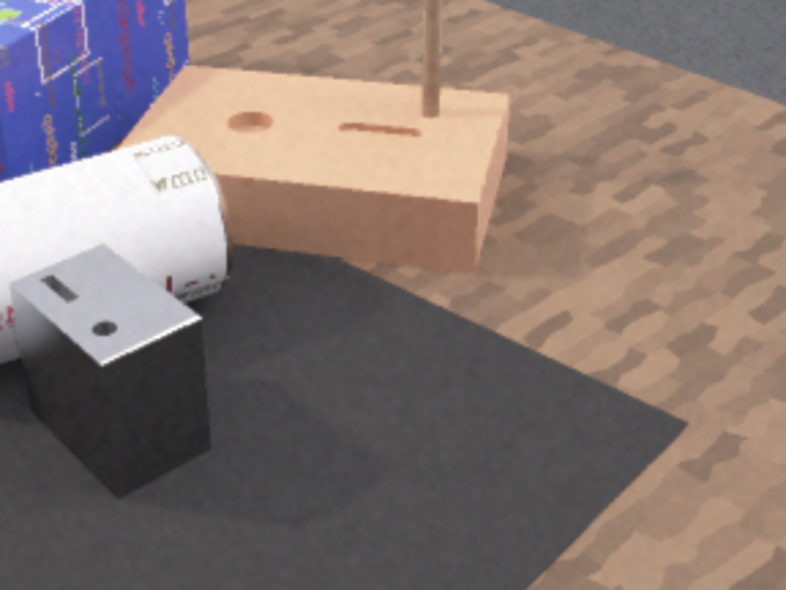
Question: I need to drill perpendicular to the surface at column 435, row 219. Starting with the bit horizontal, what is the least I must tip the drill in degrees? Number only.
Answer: 0

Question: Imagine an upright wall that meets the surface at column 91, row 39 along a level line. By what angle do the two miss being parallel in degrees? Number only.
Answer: 0

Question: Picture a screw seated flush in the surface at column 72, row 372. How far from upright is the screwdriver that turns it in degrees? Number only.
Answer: 90

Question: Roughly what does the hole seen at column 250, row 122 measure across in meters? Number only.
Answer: 0.022

